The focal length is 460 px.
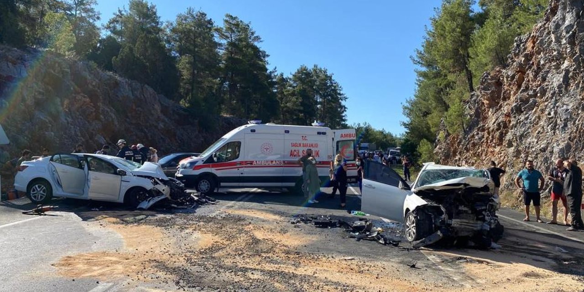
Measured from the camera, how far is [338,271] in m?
6.45

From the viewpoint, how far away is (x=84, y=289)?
17.7 feet

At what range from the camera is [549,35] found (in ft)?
62.3

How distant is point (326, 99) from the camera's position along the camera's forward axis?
7519 cm

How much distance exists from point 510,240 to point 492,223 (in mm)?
1356

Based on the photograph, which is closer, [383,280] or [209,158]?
[383,280]

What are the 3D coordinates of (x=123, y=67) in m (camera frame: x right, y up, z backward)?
(-14.67, 6.85, -40.25)

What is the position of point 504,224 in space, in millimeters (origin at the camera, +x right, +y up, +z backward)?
(5363, -1983, -11656)

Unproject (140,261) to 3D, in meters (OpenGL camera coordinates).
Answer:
(-2.21, -1.69, -6.77)

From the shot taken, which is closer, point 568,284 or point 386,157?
point 568,284

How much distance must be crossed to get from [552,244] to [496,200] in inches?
56.7

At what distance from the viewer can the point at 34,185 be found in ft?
40.8

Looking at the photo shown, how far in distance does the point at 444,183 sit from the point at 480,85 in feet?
66.1

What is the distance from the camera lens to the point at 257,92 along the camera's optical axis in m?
53.0

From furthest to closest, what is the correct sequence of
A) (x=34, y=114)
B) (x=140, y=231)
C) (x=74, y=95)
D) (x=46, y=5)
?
1. (x=46, y=5)
2. (x=74, y=95)
3. (x=34, y=114)
4. (x=140, y=231)

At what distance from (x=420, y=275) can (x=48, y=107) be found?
86.3 feet

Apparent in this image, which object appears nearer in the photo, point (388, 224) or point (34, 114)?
point (388, 224)

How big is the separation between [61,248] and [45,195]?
5.70 meters

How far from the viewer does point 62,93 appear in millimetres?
29156

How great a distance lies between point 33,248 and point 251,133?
32.9 feet

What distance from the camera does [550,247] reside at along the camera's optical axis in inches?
343

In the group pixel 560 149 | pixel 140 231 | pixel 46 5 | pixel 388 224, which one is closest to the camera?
pixel 140 231

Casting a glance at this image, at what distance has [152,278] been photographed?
5.86m
